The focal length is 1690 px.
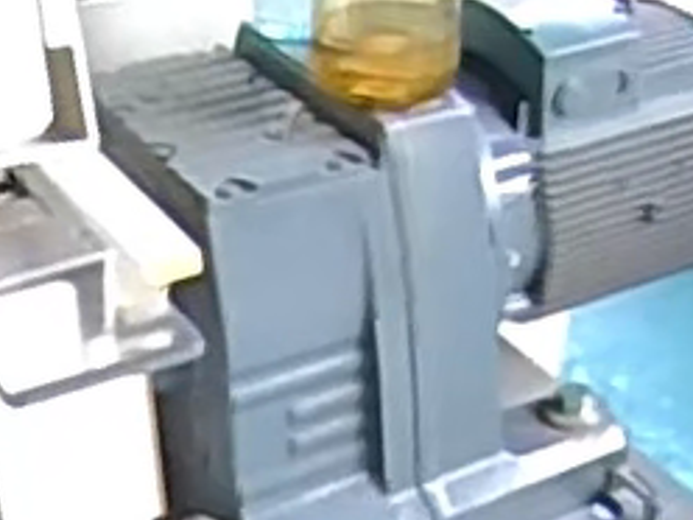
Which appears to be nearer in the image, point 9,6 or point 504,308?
point 9,6

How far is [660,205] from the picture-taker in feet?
5.147

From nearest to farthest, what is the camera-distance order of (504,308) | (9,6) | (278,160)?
(9,6), (278,160), (504,308)

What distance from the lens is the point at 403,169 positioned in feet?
4.538

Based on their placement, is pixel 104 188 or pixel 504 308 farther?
pixel 504 308

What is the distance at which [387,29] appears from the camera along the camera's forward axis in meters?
1.449

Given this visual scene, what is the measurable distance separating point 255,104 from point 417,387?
0.282m

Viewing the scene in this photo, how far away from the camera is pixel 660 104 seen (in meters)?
1.566

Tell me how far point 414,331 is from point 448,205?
11.2 centimetres

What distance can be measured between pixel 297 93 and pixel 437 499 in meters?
0.379

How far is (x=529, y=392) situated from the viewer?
1.609m

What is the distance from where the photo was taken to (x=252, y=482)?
1.435 metres

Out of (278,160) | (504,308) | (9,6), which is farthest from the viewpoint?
(504,308)

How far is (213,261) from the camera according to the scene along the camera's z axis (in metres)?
1.356

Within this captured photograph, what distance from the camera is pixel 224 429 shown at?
1421mm

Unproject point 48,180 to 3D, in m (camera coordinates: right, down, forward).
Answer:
(-0.223, -0.060, 1.303)

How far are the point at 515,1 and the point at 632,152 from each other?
20.0 cm

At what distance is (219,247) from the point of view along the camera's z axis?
4.423 ft

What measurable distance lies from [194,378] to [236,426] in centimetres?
5.7

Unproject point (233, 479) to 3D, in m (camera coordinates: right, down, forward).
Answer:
(-0.095, 0.186, 1.443)

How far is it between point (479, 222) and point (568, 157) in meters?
0.113

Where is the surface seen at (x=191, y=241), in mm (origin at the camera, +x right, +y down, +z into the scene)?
(-115, -13, 1274)
